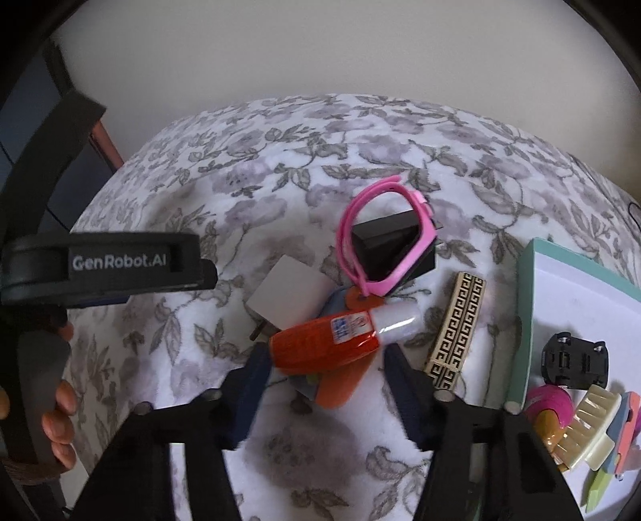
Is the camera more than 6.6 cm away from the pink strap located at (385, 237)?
Yes
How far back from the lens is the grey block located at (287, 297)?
Maybe 14.7 cm.
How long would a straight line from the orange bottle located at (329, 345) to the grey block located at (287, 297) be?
Straight line: 4.7 cm.
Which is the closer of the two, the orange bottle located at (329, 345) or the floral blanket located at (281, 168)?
The closer one is the orange bottle.
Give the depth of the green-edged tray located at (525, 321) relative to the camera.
I'd say 11.6 cm.
